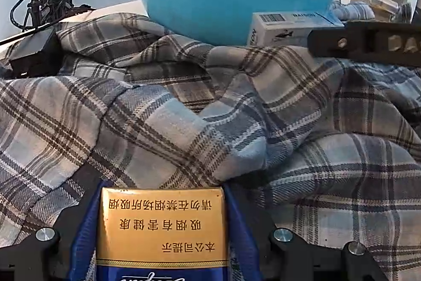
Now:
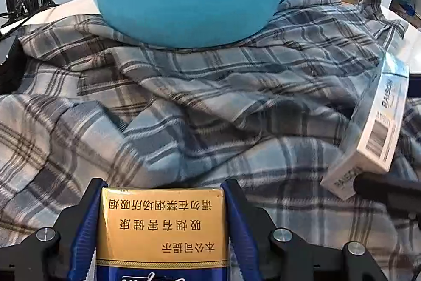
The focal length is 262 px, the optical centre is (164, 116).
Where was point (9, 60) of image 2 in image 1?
[45, 51]
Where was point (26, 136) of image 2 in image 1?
[67, 124]
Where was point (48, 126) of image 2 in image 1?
[99, 109]
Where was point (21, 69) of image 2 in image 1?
[57, 64]
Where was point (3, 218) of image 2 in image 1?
[28, 220]
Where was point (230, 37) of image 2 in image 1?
hidden
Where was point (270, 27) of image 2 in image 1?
hidden
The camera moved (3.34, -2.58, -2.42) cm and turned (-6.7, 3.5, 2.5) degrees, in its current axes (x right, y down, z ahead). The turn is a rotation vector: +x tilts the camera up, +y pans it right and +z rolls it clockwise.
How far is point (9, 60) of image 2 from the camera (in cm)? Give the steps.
In image 1: (45, 51)
Lens distortion: too large to triangulate
Depth by eye ≈ 24.3 cm
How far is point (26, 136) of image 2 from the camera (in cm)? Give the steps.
In image 1: (67, 124)
Lens distortion: too large to triangulate
Depth by eye ≈ 18.4 cm
